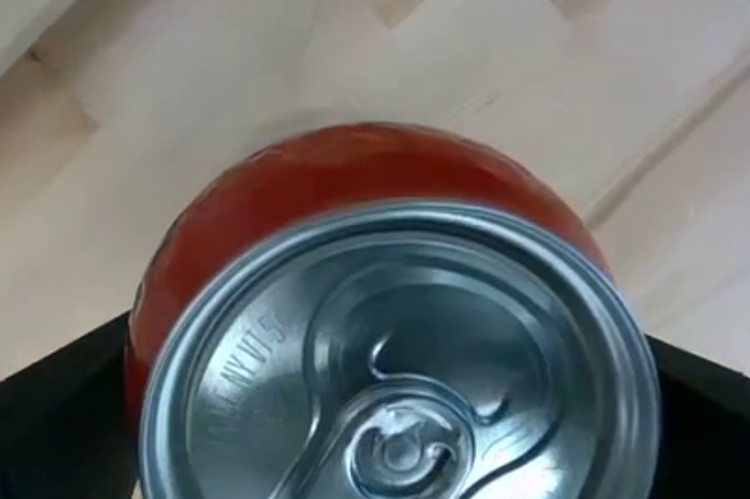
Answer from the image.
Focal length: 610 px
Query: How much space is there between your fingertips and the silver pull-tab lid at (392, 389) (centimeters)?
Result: Measured from the fingertips, the silver pull-tab lid at (392, 389) is 3.4 centimeters away.
